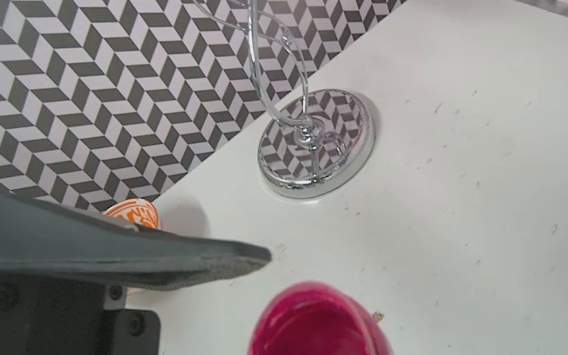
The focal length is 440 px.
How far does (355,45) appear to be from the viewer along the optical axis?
2.067ft

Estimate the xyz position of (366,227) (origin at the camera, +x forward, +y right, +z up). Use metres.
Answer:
(0.440, 0.083, -0.045)

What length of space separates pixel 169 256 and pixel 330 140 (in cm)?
39.7

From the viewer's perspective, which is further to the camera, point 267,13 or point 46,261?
point 267,13

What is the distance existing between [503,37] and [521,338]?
349mm

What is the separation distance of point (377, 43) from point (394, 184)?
0.797 feet

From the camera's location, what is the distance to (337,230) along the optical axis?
1.483 feet

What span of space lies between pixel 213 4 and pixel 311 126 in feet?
0.643

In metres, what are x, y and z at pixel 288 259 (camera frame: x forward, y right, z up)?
(0.454, 0.007, -0.076)

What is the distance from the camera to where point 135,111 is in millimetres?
583

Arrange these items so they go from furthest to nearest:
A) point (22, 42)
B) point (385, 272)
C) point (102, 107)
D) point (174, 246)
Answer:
1. point (102, 107)
2. point (22, 42)
3. point (385, 272)
4. point (174, 246)

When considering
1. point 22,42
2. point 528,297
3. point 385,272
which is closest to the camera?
point 528,297

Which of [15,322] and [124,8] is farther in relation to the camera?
[124,8]

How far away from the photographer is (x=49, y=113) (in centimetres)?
53.7

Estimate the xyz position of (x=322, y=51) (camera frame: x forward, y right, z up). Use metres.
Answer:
(0.663, 0.063, 0.182)

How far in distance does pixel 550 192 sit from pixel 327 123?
23.9 centimetres

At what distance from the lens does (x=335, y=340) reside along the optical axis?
0.092m

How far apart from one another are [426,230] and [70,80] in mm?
434

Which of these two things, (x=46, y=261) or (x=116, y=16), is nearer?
(x=46, y=261)

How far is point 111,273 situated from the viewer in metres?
0.130

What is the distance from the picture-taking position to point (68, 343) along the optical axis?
5.98 inches

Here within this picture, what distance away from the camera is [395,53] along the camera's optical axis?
58.7 cm

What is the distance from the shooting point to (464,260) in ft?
1.256
